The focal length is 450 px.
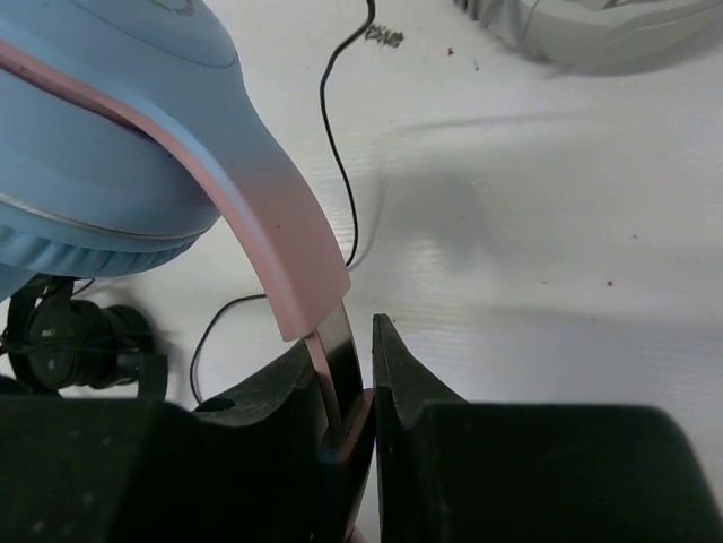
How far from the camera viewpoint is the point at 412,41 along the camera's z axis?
0.969 ft

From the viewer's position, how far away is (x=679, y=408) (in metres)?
0.245

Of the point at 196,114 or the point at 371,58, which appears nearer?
the point at 196,114

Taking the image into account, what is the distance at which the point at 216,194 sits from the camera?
3.20 inches

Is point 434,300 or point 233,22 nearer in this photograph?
point 434,300

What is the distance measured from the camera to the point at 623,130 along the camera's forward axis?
25.3 centimetres

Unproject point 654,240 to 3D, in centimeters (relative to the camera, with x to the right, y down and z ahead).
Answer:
(16.0, -1.6, 24.8)

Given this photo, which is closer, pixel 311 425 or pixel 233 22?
pixel 311 425

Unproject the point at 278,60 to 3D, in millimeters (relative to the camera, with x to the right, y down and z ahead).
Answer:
(-70, -156, 332)

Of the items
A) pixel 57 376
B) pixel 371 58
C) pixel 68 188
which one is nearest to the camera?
pixel 68 188

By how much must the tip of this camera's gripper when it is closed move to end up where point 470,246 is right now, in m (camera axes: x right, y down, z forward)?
(0.069, -0.033, 0.135)

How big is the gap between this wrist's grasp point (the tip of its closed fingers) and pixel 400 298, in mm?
154

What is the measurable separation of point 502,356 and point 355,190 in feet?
0.486

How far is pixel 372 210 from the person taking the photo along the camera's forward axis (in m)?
0.307

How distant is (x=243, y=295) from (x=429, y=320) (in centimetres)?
14.8

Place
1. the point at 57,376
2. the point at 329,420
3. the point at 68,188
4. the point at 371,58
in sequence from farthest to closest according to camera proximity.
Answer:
the point at 57,376 → the point at 371,58 → the point at 329,420 → the point at 68,188

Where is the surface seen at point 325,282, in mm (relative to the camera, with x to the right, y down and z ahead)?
(-10, 3, 97)

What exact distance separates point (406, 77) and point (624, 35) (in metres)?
0.132

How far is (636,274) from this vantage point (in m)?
0.252

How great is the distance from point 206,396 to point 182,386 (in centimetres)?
2.5

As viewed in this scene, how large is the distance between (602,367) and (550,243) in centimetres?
7.8

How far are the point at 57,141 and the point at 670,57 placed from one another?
29.5 centimetres

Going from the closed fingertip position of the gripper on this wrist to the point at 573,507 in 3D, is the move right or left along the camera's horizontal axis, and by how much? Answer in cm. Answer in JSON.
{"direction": "right", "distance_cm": 2.0}

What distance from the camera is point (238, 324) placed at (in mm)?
347

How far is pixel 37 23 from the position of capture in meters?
0.071

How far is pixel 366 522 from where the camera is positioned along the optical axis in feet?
1.022

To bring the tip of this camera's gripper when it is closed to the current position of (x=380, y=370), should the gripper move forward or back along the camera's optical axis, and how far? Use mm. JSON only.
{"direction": "back", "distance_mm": 53}
